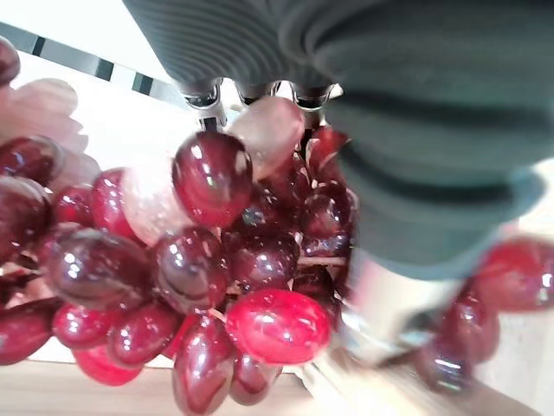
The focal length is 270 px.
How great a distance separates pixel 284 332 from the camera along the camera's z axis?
8.1cm

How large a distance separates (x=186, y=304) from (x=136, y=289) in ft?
0.06

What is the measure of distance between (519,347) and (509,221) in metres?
0.07

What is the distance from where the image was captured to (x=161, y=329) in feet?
0.30

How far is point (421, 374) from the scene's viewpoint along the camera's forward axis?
0.10 m

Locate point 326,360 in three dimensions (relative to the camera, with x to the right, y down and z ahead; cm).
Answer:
(1.7, 5.3, 10.6)

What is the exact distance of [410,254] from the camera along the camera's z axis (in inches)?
2.39

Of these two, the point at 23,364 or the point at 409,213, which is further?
the point at 23,364

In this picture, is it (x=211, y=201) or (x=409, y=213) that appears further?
(x=211, y=201)

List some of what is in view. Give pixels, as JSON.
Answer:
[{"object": "dark red grapes", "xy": [216, 259]}]

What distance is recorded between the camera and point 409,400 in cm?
9.7

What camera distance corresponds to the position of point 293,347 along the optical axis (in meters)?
0.08

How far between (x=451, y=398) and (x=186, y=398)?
92 mm

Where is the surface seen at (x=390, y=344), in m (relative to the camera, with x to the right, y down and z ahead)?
(0.036, 0.041, 0.092)

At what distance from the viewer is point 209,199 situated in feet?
0.26

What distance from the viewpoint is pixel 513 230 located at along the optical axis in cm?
9.8

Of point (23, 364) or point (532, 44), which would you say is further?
point (23, 364)

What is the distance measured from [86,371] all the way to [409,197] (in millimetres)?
115
